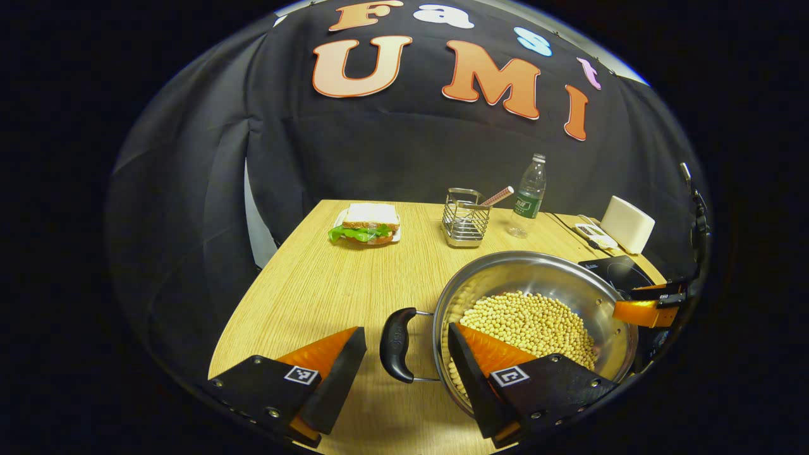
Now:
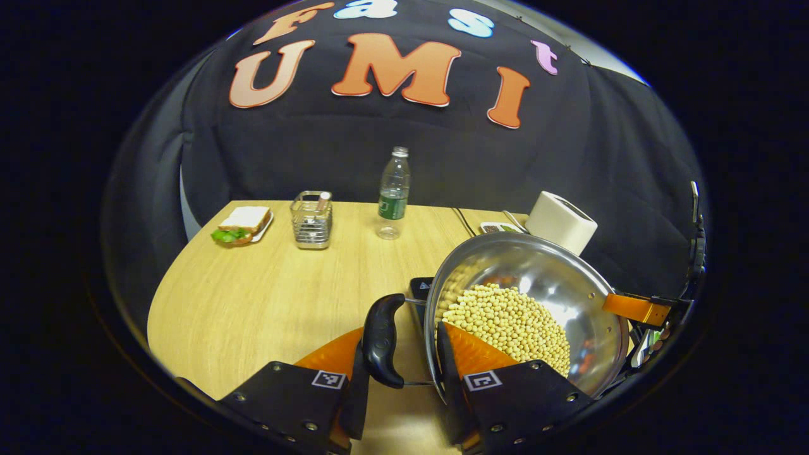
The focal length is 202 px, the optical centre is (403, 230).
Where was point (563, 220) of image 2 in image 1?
[633, 219]
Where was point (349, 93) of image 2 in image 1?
[459, 97]
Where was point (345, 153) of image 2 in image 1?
[453, 155]
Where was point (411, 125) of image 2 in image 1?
[511, 134]
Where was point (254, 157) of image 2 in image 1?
[346, 153]
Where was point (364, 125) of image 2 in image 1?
[472, 130]
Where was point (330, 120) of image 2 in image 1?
[439, 121]
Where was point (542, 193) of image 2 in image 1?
[613, 197]
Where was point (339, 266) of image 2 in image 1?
hidden
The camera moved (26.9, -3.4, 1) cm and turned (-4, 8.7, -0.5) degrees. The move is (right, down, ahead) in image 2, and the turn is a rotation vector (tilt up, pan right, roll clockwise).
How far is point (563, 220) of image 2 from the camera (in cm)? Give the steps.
In image 1: (633, 219)
Lens distortion: too large to triangulate
Depth ≈ 42.4 cm
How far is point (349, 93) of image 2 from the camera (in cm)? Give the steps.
In image 1: (459, 97)
Lens distortion: too large to triangulate
Depth ≈ 47.4 cm
